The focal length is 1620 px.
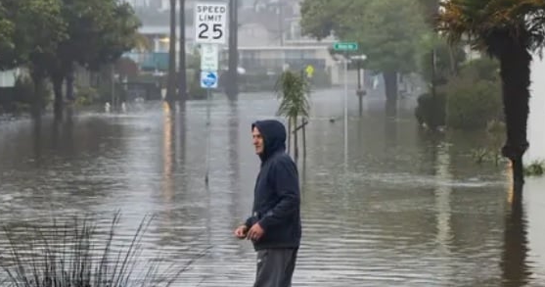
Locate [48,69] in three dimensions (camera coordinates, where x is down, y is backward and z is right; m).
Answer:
(-3.46, -75.23, -10.41)

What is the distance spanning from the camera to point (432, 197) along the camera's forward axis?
24290mm

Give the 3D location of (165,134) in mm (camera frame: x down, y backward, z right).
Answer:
(-260, -47800, -3147)

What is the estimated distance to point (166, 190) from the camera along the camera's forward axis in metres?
26.0

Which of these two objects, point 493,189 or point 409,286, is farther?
point 493,189

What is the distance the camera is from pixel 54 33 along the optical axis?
68.5 meters

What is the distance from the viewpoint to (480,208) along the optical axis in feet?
73.6

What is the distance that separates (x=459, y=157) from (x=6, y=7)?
110 feet

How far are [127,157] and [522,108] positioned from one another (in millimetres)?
11966

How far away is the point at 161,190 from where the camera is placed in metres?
25.9

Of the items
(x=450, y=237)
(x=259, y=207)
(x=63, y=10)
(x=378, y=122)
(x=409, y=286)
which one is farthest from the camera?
(x=63, y=10)

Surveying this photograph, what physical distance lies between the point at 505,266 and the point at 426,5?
47859mm

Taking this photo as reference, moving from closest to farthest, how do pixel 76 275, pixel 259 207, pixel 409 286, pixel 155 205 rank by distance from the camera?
pixel 76 275, pixel 259 207, pixel 409 286, pixel 155 205

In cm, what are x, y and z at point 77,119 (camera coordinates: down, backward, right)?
(-96, -6345, -763)

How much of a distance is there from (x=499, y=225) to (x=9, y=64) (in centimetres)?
4752

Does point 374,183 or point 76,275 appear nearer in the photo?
point 76,275

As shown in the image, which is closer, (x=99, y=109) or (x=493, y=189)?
(x=493, y=189)

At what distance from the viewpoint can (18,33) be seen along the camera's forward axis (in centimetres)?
6449

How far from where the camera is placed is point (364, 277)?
594 inches

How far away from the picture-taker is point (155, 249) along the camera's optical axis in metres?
17.3

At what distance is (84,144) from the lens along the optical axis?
4189 centimetres

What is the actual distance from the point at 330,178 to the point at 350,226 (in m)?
8.69

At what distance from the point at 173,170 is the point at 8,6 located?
116 ft
